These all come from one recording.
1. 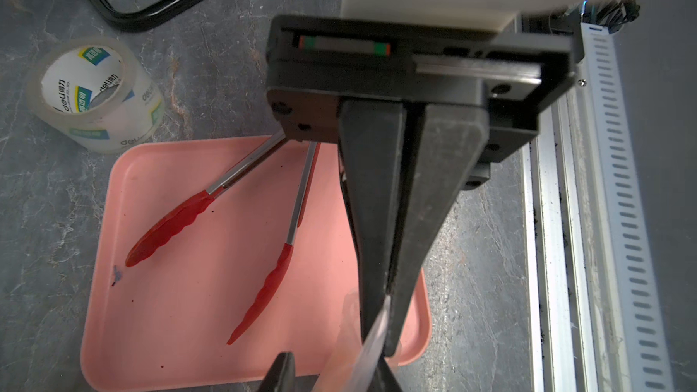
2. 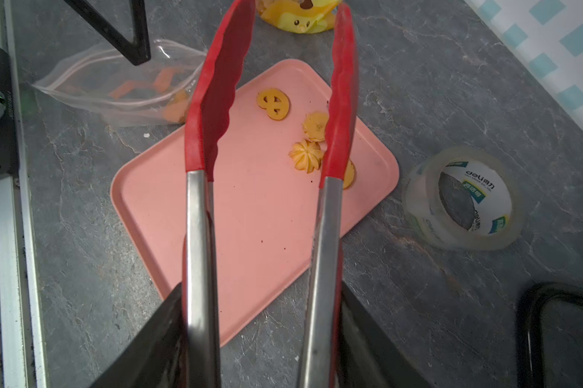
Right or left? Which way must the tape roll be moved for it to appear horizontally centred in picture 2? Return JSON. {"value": "left"}
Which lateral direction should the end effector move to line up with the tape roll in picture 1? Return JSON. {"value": "left"}
